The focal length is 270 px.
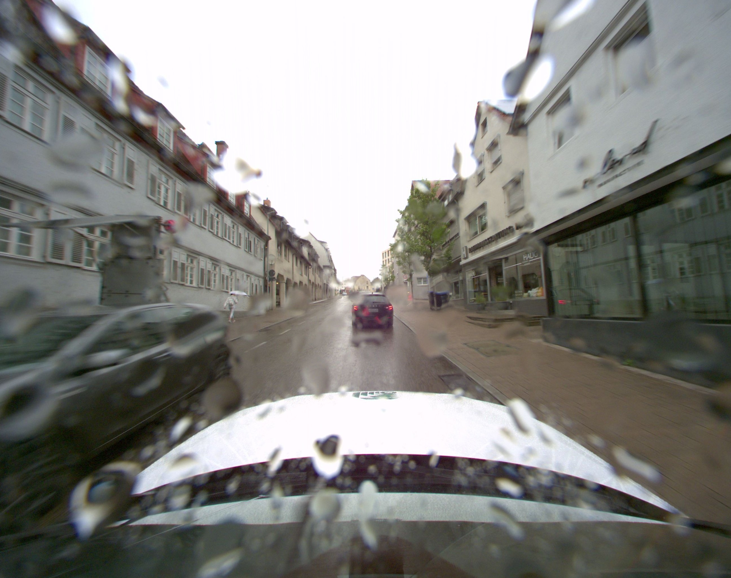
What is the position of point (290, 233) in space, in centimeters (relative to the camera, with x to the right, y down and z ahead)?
(-994, -654, 3377)

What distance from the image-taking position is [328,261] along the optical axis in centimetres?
6155

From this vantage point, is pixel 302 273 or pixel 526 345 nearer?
pixel 526 345

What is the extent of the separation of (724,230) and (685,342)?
613 centimetres

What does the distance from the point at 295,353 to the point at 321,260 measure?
183 ft

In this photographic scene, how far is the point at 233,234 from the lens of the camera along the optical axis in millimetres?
17138

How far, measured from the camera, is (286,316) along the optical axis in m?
18.2

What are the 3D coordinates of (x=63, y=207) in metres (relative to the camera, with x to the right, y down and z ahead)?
(-7.99, -2.06, 7.13)

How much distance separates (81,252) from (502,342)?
11.6m

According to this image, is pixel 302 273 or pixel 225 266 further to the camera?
pixel 302 273

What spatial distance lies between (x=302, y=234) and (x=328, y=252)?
705 centimetres

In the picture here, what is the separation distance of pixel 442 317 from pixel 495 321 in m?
3.32

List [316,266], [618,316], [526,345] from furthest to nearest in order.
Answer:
1. [316,266]
2. [526,345]
3. [618,316]

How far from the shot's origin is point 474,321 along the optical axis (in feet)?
38.1

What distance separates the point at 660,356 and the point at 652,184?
2537 mm

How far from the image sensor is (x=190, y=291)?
12440 mm

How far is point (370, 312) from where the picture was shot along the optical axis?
10.7 m

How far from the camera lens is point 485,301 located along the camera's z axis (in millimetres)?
14535

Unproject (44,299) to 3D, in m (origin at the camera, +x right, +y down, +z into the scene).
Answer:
(-7.90, 0.29, 6.62)

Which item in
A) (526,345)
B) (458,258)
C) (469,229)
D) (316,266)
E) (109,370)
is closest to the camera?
(109,370)

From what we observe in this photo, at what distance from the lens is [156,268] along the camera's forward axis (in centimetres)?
658

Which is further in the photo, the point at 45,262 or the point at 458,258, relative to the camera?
the point at 458,258

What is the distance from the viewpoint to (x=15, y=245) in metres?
6.20
